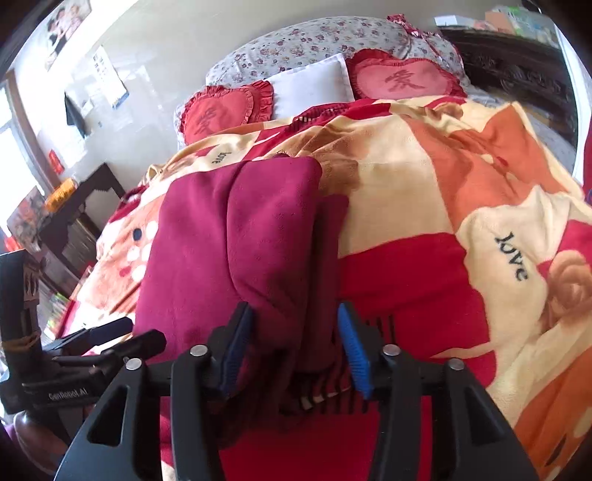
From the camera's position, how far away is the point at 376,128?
25.8 centimetres

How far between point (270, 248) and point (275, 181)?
0.196ft

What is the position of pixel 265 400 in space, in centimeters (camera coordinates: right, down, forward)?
(-1.9, 9.4, 11.7)

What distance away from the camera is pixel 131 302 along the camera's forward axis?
271 mm

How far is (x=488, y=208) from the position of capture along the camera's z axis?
157mm

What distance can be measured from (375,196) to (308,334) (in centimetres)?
13.7

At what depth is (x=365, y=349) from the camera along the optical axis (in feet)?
0.252

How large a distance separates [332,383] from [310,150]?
238 millimetres

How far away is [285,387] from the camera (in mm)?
125

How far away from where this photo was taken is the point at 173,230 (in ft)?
0.672

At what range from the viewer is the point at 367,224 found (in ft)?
0.626

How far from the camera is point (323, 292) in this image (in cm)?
15.6

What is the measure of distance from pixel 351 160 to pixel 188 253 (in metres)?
0.192

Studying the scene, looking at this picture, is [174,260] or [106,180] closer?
[174,260]

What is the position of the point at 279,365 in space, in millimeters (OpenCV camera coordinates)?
(-11, 73, 129)

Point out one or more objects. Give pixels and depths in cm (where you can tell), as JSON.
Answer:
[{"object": "garment", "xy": [229, 252], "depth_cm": 15.7}, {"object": "dark side table", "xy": [74, 221]}]

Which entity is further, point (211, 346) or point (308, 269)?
point (308, 269)

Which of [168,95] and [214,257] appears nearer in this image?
[214,257]
